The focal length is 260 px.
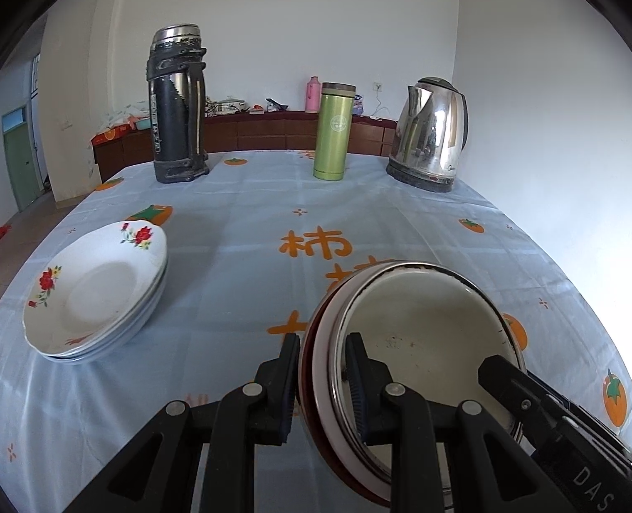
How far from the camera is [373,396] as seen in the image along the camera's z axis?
7.3cm

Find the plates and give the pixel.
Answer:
[93, 296]

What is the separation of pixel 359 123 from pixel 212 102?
1365 mm

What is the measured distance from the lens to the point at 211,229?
0.301m

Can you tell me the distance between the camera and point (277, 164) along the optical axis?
1.721ft

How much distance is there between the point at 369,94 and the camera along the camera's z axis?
6.754ft

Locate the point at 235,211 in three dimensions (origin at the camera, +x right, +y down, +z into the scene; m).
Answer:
(-0.113, -0.064, 0.342)

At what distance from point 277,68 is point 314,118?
67.7 centimetres

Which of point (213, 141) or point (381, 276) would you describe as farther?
point (213, 141)

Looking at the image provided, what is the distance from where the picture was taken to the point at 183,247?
26.8 cm

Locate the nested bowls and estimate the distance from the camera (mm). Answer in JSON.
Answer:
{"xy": [418, 346], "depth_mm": 133}

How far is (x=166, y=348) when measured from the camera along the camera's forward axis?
0.538 feet

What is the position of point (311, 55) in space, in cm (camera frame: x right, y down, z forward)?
(-5.0, -185.1, 180.8)

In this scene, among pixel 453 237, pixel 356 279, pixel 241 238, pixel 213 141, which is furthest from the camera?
pixel 213 141

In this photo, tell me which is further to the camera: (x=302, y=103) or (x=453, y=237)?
(x=302, y=103)

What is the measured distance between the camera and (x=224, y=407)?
6.6 centimetres

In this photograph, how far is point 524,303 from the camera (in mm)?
231

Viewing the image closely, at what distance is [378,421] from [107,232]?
1.018 ft

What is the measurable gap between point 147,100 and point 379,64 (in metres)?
2.276
